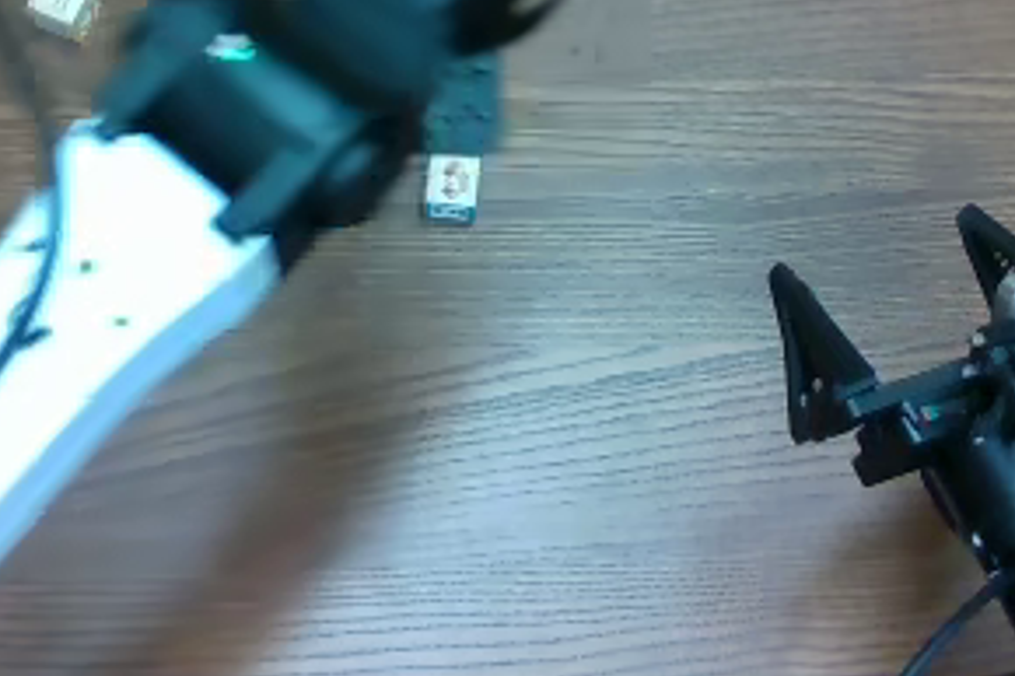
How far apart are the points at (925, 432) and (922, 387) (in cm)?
2.0
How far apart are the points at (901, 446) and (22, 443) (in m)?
0.404
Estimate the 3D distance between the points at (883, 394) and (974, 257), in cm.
12.1
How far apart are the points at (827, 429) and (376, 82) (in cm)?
33.2
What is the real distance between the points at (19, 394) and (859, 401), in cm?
39.2
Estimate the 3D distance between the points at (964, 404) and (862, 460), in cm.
5.7
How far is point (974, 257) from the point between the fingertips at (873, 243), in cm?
5.3
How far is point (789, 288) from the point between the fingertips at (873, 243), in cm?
5.4
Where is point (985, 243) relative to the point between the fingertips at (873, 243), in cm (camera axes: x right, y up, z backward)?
5.5, -0.1, -0.7
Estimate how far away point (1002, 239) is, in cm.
73.9
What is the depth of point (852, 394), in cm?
67.8
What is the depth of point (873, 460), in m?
0.703
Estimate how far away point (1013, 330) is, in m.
0.755
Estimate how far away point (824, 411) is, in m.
0.688
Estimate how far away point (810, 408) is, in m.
0.722
